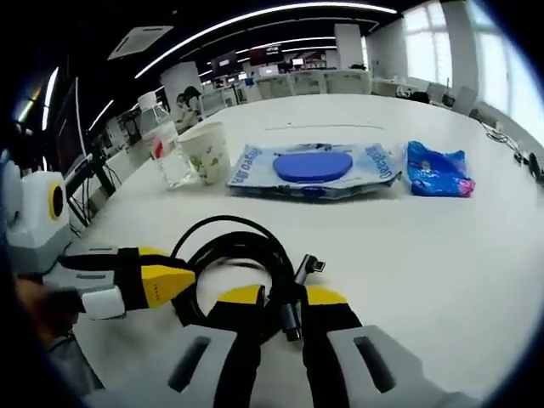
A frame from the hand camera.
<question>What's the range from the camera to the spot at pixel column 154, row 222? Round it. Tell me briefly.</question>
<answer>About 0.22m from the camera.</answer>
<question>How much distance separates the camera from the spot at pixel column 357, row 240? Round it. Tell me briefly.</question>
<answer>Estimated at 0.15m.</answer>
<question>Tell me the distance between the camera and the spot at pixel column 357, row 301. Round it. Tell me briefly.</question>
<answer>Its depth is about 0.11m.</answer>
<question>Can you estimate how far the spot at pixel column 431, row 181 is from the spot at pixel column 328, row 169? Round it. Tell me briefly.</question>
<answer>I get 0.15m.</answer>
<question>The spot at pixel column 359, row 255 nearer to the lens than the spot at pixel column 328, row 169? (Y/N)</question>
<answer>Y</answer>
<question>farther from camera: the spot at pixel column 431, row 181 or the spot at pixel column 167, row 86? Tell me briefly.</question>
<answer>I'd go with the spot at pixel column 167, row 86.</answer>
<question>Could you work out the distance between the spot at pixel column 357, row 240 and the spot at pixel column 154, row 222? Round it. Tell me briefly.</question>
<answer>They're about 0.27m apart.</answer>
